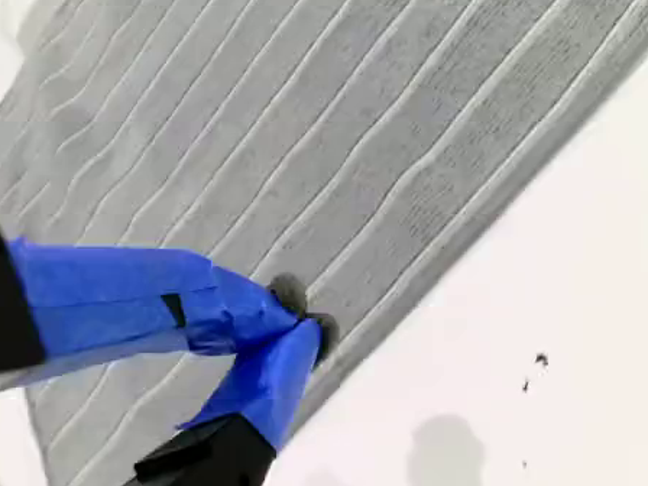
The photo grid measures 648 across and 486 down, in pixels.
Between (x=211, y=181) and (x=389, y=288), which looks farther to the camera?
(x=211, y=181)

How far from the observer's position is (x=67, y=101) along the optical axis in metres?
0.34

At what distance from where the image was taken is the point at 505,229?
197 mm

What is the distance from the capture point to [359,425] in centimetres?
20.8

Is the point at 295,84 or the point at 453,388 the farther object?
the point at 295,84

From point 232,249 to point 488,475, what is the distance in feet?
0.41

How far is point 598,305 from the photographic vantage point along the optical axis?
176 millimetres

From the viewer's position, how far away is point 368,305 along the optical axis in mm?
216

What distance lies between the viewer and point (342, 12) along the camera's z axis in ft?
0.84

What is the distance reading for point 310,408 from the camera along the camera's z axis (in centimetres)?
21.9

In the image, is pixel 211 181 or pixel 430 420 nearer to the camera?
pixel 430 420

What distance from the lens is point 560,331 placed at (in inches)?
7.10

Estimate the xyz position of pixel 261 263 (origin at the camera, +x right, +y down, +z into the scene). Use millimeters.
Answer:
(-23, 8, 245)

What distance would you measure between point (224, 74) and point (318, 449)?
160 mm

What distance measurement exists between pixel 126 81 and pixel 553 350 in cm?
23.7

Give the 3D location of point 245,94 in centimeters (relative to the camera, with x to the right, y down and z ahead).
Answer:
(-3.2, -6.1, 27.2)

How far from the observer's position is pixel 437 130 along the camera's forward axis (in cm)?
21.8

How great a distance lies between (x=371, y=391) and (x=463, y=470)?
0.126 ft

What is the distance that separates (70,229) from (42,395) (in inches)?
3.03

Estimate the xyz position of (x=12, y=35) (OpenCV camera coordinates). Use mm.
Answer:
(-182, -121, 396)

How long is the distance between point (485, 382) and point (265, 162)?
4.77 inches
